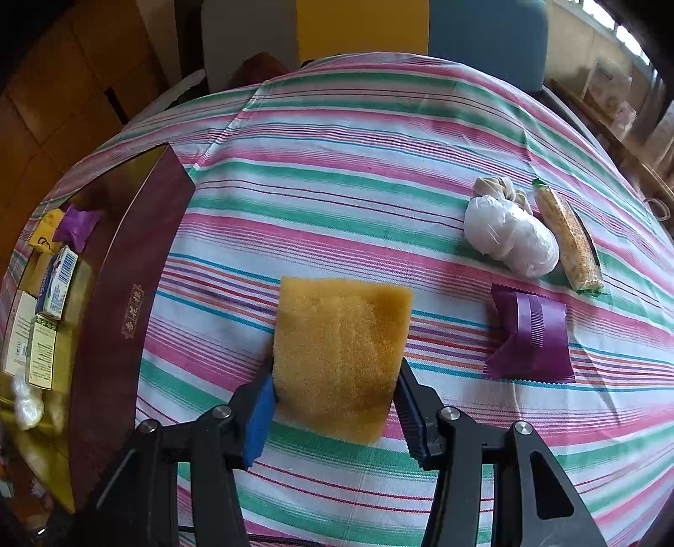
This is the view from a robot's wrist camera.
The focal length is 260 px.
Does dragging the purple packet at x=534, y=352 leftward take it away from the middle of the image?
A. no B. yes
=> A
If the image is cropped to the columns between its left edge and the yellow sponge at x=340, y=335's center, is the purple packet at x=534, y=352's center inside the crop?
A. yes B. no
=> B
